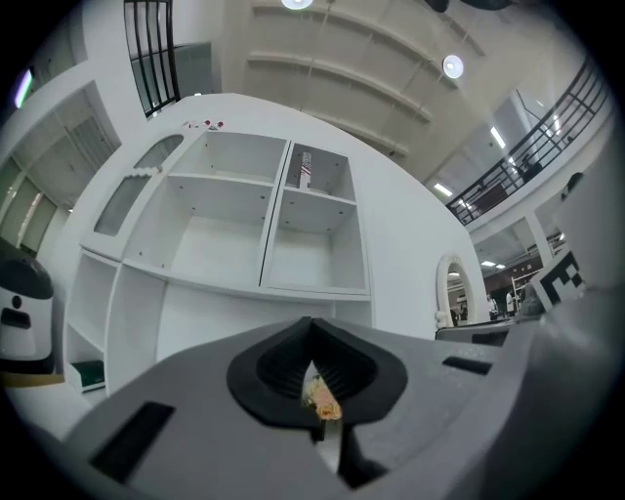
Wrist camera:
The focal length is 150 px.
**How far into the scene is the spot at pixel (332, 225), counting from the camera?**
Depth: 62.0 cm.

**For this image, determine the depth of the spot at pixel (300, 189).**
Roughly 45.8 cm.

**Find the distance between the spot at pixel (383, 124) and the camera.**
The camera is 394.8 cm from the spot at pixel (383, 124).

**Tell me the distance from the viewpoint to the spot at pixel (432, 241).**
I'd estimate 98.8 cm.

